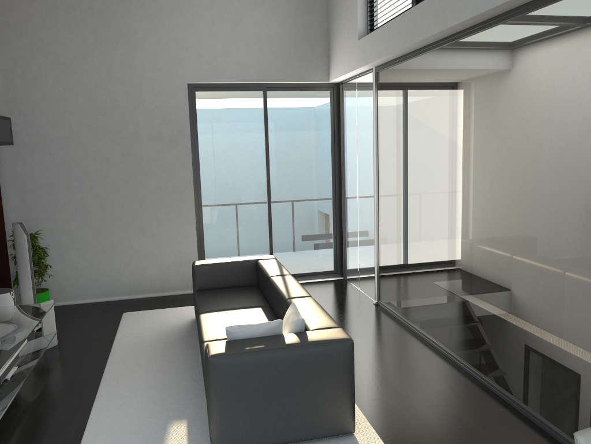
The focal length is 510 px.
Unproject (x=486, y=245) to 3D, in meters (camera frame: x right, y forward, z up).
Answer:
(1.42, 3.80, -0.18)

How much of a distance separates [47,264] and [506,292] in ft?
17.4

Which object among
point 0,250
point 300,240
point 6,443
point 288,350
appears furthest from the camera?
point 300,240

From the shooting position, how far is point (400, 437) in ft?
10.7

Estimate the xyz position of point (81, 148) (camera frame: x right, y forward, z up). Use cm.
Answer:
(-261, 623, 90)

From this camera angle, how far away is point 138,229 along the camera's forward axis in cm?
651

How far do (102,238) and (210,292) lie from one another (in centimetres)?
197

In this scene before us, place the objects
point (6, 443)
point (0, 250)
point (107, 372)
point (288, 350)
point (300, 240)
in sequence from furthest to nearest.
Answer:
1. point (300, 240)
2. point (0, 250)
3. point (107, 372)
4. point (6, 443)
5. point (288, 350)

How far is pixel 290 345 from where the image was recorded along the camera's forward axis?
10.3 ft

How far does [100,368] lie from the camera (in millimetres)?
4476

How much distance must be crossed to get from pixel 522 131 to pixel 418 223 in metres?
1.67

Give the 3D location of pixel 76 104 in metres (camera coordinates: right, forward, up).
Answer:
(-2.63, 6.15, 1.41)

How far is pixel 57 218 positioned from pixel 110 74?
186 centimetres

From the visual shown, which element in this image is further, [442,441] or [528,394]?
[528,394]

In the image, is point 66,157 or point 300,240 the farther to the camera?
point 300,240

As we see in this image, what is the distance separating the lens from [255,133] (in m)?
6.79

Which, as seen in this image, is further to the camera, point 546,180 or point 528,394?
point 528,394

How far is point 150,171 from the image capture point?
6450 millimetres

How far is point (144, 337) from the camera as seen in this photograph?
17.0 feet

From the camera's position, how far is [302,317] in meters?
3.40

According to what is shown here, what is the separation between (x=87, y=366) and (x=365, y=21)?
14.8 ft

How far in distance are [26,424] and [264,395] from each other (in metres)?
1.80

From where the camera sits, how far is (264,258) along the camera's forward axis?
5616mm
